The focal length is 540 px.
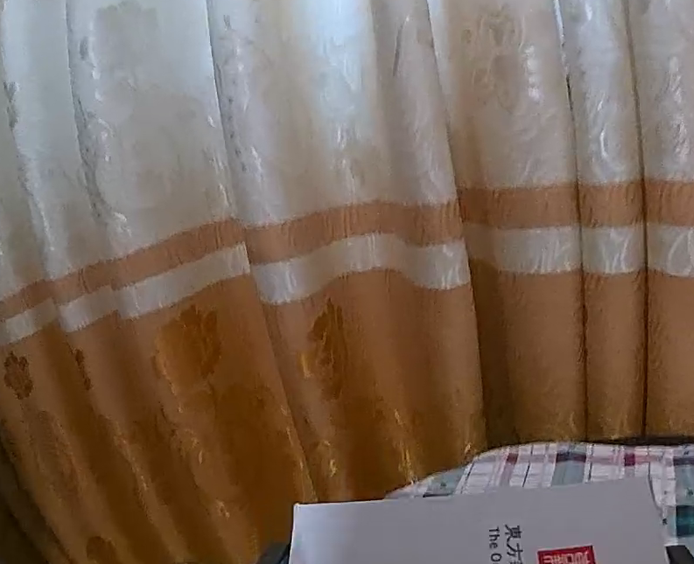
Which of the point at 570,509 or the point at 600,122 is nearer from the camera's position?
the point at 570,509

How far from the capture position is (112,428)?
0.64 m

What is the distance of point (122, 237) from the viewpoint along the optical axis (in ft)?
1.71

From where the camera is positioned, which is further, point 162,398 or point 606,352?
point 162,398

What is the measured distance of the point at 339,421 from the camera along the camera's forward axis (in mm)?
470

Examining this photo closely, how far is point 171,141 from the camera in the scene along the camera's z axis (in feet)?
1.73

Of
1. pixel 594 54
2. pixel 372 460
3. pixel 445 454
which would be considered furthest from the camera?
pixel 372 460

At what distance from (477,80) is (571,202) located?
0.11m

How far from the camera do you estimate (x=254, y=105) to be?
1.335 feet

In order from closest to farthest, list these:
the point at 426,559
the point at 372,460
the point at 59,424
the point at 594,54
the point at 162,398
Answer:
the point at 426,559
the point at 594,54
the point at 372,460
the point at 162,398
the point at 59,424

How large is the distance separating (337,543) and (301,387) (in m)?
0.37

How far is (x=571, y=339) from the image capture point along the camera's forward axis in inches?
14.98

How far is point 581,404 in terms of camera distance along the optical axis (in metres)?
0.39

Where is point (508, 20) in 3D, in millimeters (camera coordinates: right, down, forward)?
(99, -190, 338)

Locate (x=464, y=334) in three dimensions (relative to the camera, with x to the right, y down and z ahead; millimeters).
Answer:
(91, 40, 410)

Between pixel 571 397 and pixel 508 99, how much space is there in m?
0.24

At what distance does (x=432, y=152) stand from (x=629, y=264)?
0.16m

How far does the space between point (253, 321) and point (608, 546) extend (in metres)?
0.53

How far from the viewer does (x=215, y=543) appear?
24.64 inches

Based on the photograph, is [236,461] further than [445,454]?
Yes

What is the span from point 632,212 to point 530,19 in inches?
6.08

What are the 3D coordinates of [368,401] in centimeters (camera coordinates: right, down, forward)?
(2.1, 11.6, 51.4)

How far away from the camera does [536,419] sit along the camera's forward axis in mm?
412
